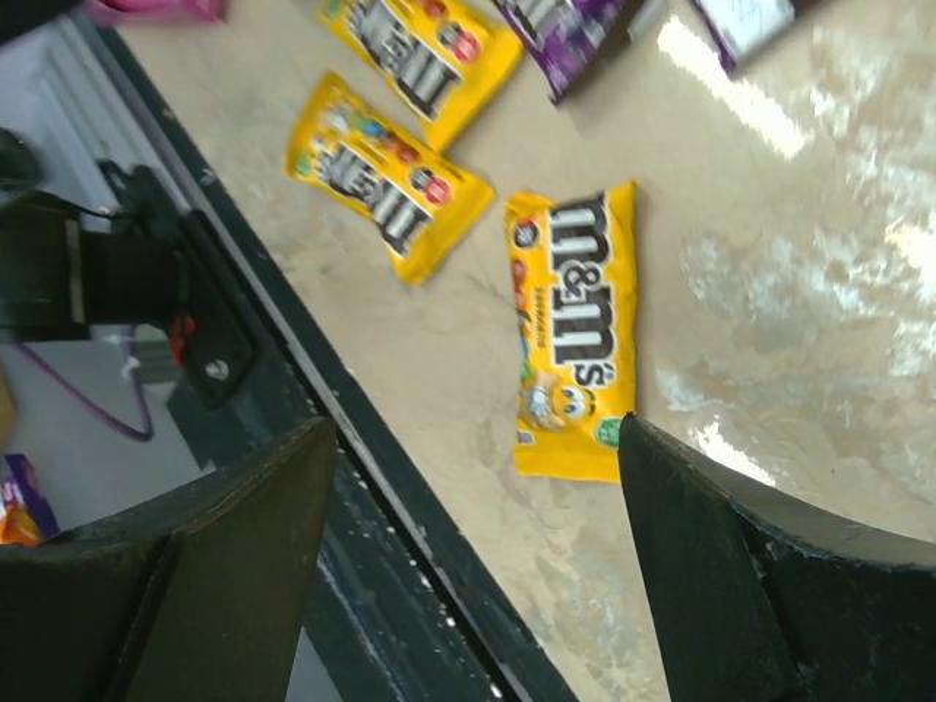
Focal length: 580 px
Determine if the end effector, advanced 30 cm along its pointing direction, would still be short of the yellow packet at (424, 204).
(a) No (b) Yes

(a)

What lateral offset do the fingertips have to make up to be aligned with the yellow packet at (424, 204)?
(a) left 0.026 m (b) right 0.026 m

(a)

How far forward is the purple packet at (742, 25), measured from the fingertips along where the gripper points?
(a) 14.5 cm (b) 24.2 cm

(a)

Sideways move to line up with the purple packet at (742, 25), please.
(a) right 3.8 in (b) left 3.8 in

(a)

